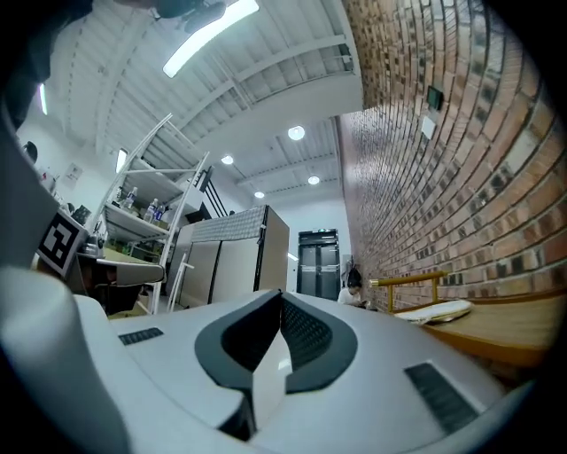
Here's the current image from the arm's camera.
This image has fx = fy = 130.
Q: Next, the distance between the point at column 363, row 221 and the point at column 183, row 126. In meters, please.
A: 3.51
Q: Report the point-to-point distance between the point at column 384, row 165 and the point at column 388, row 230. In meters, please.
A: 0.66
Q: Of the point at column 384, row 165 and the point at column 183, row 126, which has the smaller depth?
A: point at column 384, row 165
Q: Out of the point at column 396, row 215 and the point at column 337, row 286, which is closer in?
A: point at column 396, row 215
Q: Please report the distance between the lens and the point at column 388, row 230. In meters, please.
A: 1.17
